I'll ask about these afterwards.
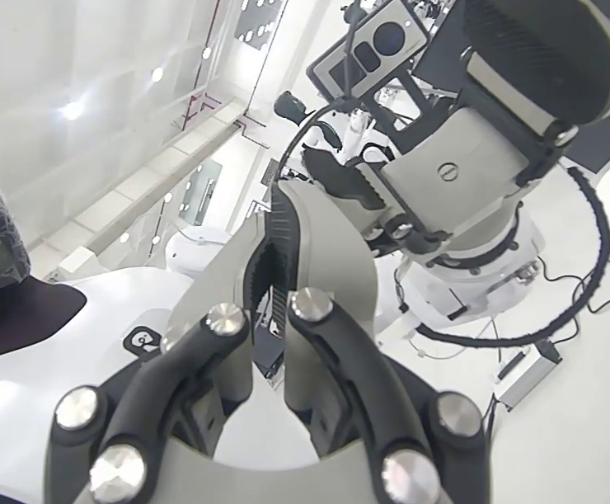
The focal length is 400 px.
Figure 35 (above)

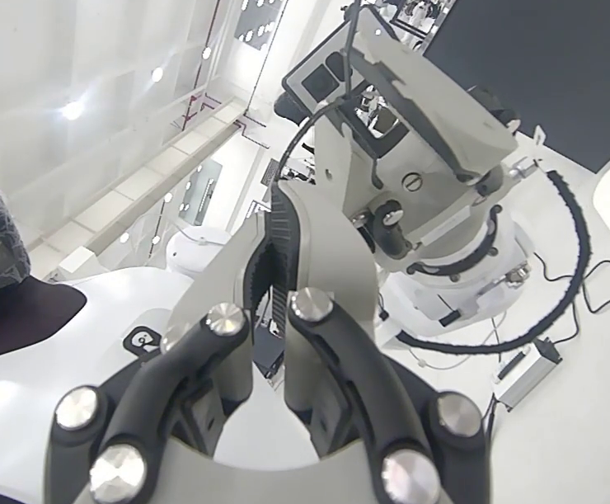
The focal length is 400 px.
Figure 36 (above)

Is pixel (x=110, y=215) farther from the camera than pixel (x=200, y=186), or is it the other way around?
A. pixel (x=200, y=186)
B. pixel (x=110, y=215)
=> A
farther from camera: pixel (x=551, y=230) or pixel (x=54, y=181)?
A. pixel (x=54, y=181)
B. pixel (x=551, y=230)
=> A
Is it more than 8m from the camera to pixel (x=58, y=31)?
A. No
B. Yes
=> A
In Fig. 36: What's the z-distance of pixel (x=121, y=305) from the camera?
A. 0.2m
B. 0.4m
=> B
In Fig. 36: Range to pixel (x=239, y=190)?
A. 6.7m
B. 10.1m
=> A
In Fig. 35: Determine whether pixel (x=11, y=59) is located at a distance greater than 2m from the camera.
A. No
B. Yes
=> B
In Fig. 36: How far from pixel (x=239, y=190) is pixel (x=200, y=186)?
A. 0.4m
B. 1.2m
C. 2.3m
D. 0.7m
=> D
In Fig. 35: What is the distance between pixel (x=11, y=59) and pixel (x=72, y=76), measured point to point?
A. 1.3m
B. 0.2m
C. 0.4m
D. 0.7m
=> D
